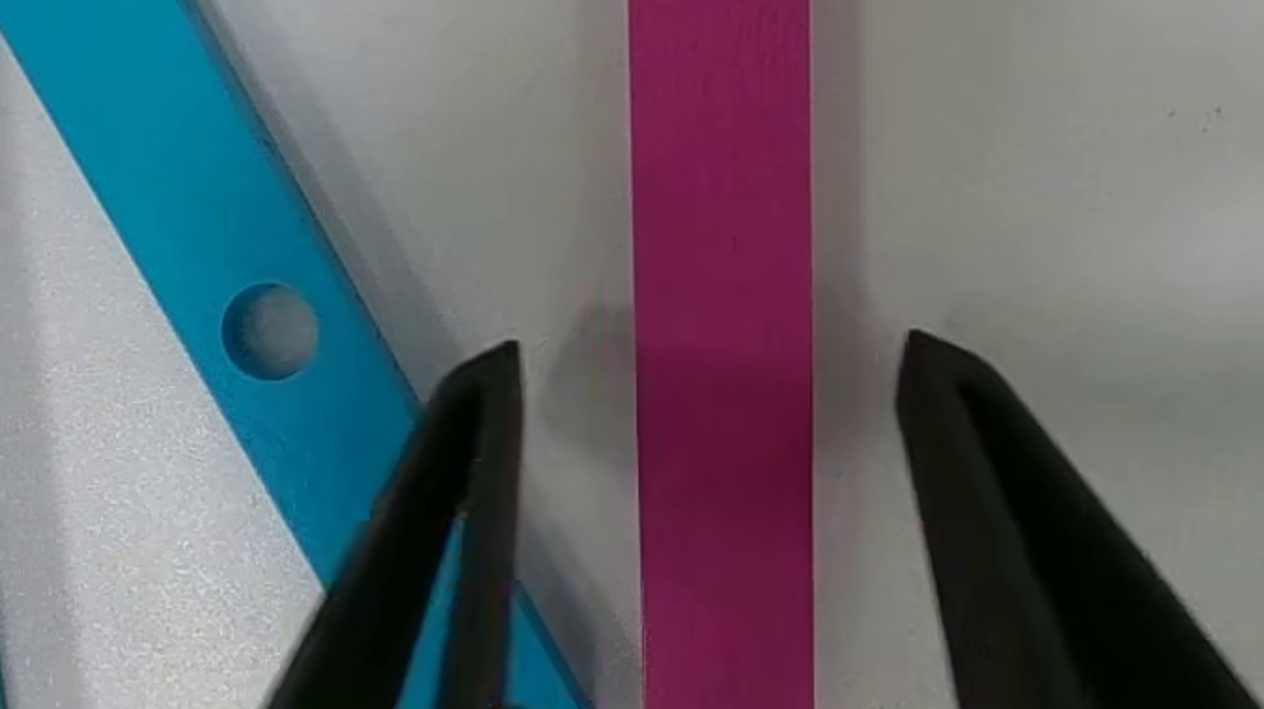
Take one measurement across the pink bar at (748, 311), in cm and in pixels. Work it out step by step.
Actual span ≈ 1.7 cm
Endpoints: (635, 313), (810, 310)
Apparent span = √((810 − 635)² + (313 − 310)²) = 175 px
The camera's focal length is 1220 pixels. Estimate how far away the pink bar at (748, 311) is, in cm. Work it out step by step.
Distance from the camera = focal length × actual span ÷ apparent span = 1220 × 1.7 ÷ 175 = 11.9 cm
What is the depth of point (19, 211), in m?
0.133
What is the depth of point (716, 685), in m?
0.126
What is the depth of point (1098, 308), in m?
0.125
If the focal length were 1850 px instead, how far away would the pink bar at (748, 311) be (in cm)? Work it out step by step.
Distance from the camera = focal length × actual span ÷ apparent span = 1850 × 1.7 ÷ 175 = 18.0 cm
